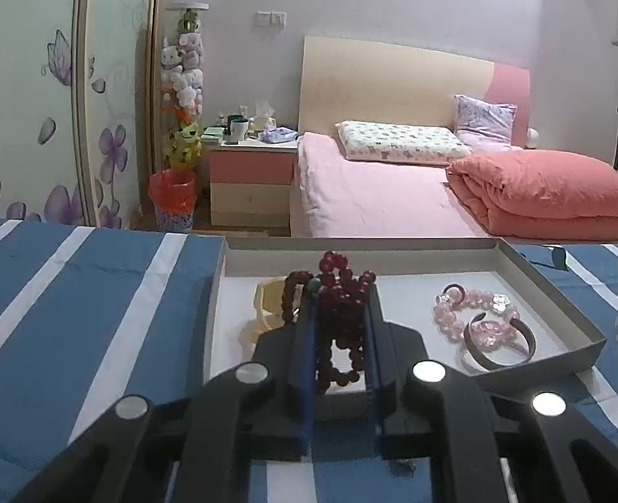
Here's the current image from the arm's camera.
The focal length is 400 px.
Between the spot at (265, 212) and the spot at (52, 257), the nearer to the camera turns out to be the spot at (52, 257).
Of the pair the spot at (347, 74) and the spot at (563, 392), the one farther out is the spot at (347, 74).
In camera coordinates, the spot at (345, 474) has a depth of 22cm.
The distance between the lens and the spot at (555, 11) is 193cm.
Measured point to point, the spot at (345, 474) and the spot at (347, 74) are 217cm apart.
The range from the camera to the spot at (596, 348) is 27cm.
